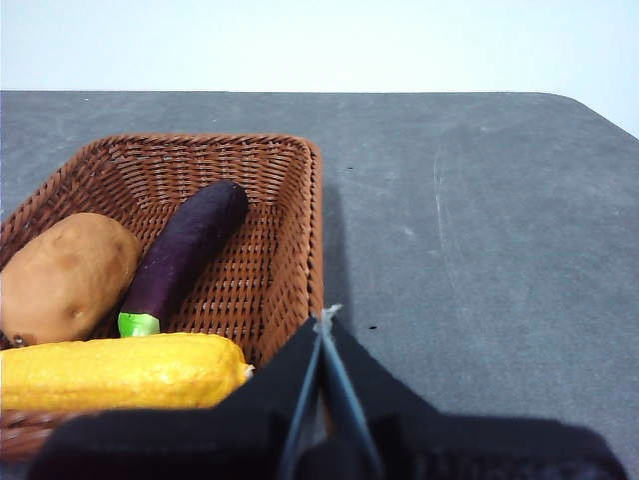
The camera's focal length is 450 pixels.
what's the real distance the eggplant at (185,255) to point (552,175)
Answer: 0.385 meters
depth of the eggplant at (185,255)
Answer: 0.292 meters
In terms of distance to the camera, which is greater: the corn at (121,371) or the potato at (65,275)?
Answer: the potato
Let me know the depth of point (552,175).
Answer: 0.476 meters
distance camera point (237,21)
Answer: 0.653 meters
